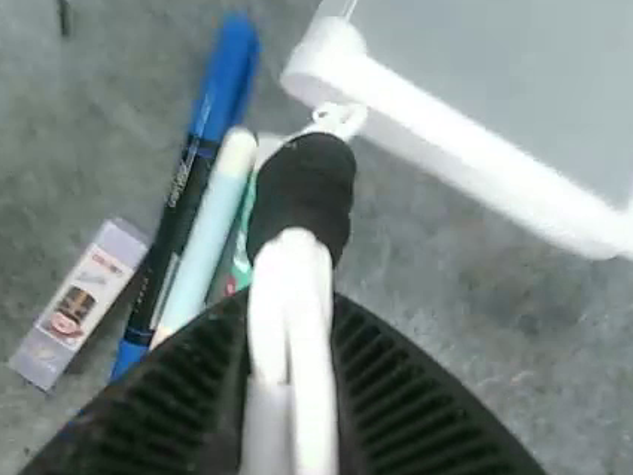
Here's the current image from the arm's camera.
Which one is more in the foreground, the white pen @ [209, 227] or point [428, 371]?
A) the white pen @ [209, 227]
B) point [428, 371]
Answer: B
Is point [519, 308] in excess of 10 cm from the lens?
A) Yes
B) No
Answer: A
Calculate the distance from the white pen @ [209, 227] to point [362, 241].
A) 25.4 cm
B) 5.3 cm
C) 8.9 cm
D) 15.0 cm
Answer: B
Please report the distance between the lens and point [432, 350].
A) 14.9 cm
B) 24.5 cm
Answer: B
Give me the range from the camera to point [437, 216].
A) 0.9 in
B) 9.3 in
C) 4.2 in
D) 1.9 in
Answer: B
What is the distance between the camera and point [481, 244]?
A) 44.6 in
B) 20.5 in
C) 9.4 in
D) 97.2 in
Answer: C
